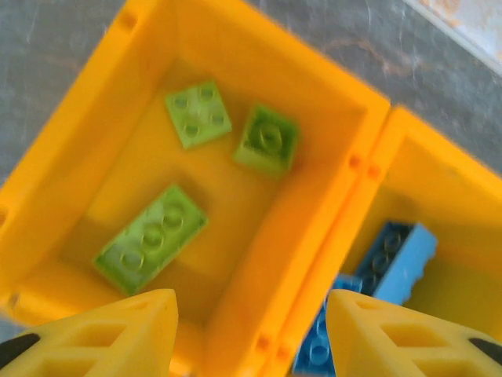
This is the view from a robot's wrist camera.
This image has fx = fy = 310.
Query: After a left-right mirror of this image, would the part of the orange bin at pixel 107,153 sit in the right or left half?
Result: Right.
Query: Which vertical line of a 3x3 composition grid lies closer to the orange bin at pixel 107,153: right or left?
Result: Left.
